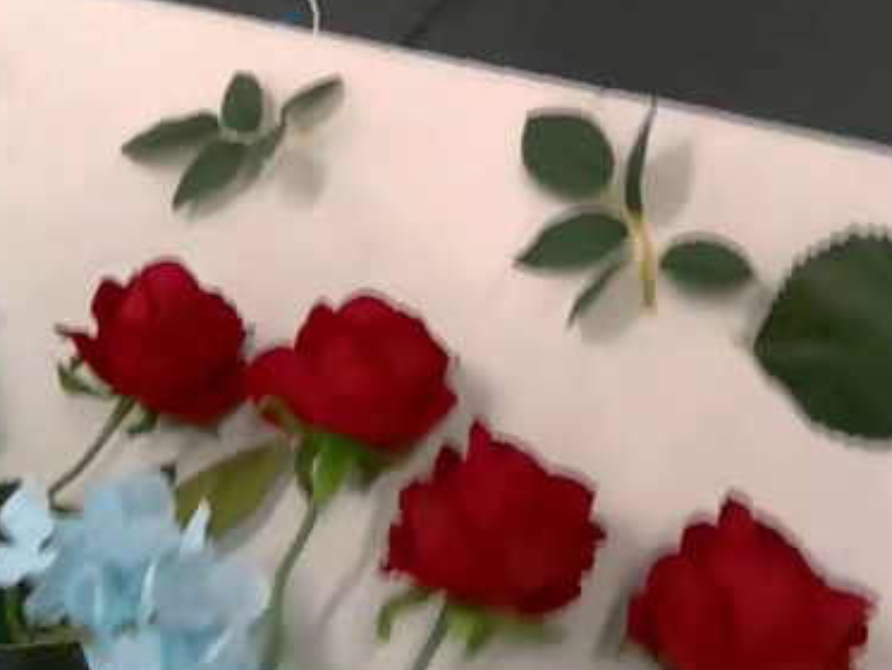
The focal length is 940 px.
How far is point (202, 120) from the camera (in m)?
0.598
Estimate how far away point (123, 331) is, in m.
0.436
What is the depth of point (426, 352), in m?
0.405
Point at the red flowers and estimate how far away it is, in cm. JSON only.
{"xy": [491, 518], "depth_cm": 34.5}
